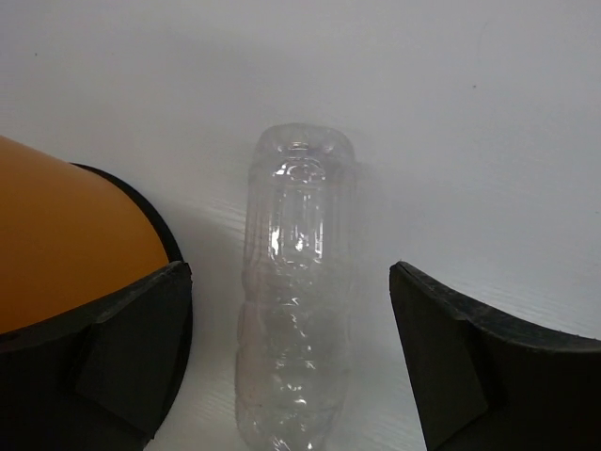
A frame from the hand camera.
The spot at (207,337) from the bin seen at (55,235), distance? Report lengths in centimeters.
11.7 centimeters
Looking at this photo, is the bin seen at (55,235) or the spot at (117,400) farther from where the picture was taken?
The bin seen at (55,235)
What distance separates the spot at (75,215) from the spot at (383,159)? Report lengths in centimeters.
18.2 centimeters
